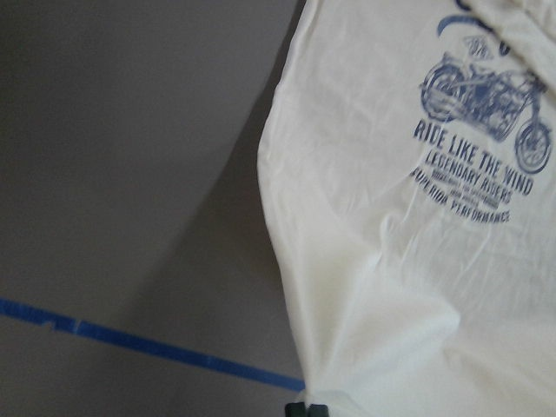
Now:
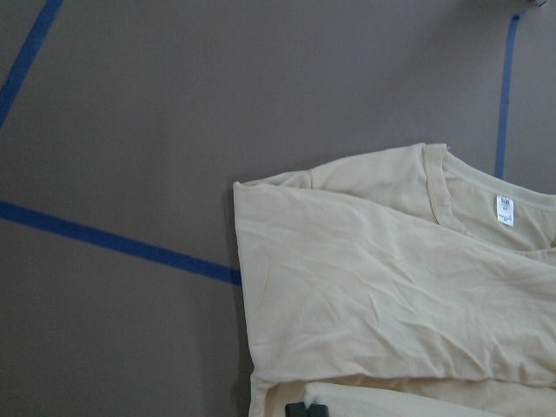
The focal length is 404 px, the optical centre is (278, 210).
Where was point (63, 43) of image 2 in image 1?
out of view
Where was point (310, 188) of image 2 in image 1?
out of view
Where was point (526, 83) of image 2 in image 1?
out of view
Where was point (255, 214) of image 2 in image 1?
out of view
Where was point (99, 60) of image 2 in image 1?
out of view
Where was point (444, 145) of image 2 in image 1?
out of view
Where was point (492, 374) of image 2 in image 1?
out of view
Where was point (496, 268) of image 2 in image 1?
out of view
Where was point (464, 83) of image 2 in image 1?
out of view
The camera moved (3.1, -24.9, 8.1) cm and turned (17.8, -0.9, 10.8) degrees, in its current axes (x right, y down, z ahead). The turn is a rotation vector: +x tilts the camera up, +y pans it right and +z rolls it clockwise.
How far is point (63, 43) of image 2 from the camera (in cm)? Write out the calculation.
Match in image 1: out of view, so can't triangulate
Depth ~ 29.0 cm
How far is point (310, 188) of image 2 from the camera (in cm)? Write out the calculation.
Match in image 1: out of view, so can't triangulate
Depth ~ 32.3 cm
